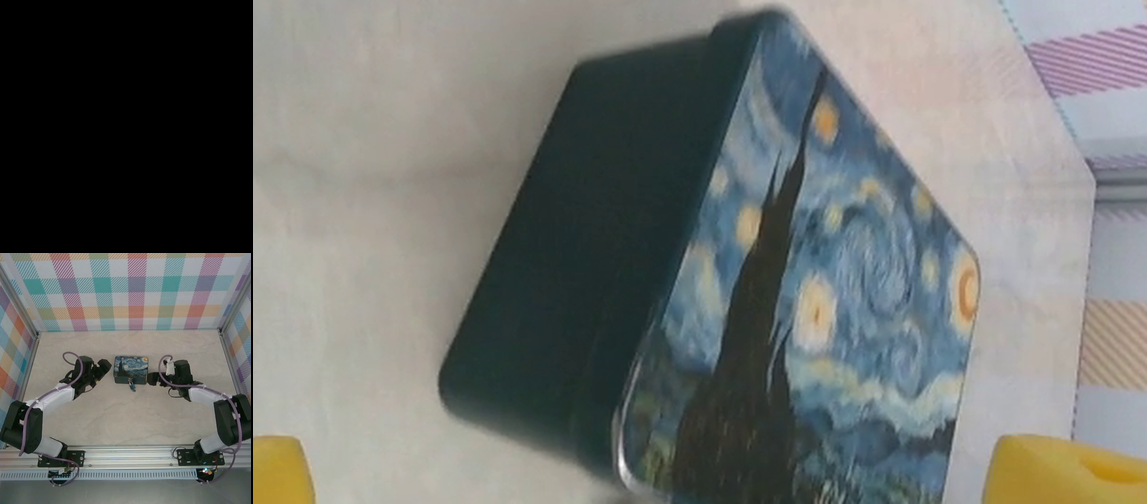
Q1. you're the gripper. is the tin near [786, 309] less than 200 mm from your fingertips?
Options: No | Yes
A1. Yes

